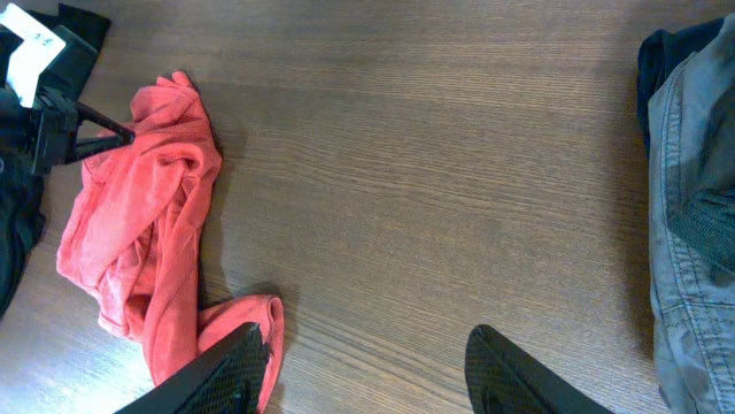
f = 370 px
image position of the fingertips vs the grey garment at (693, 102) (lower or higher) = lower
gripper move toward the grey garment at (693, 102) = right 21.0 centimetres, up 3.3 centimetres, forward 17.3 centimetres
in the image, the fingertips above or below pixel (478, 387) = above
